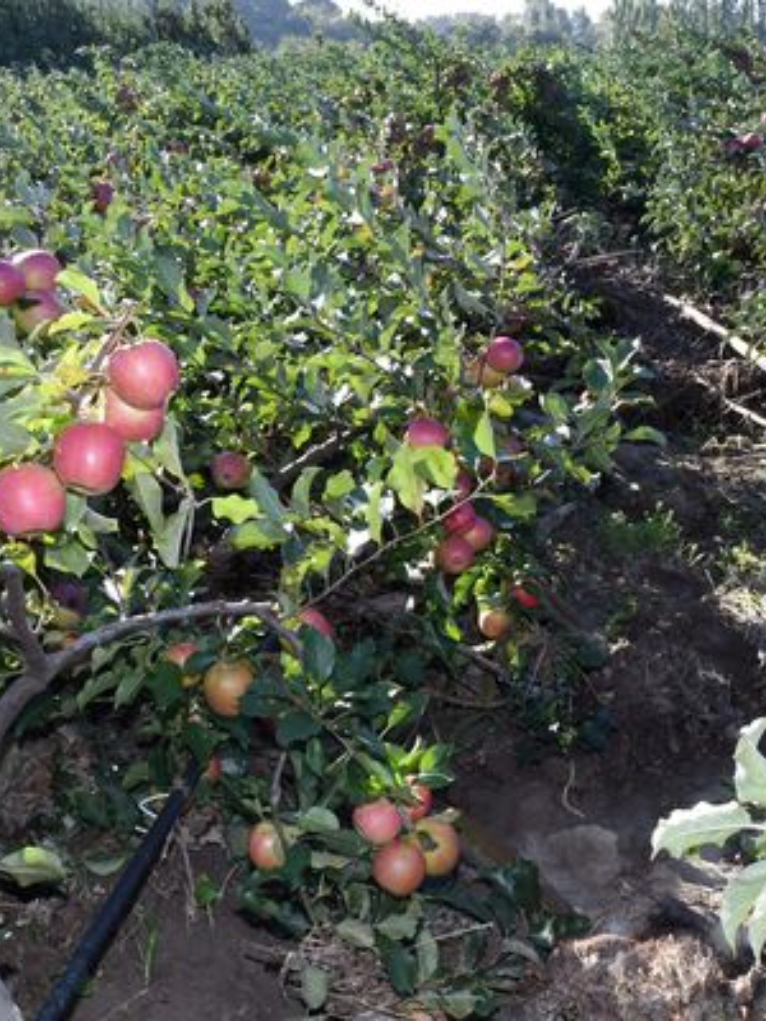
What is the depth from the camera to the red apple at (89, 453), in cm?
121.0
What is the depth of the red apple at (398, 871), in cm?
172.9
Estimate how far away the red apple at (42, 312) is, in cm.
171.8
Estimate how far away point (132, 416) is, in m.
1.22
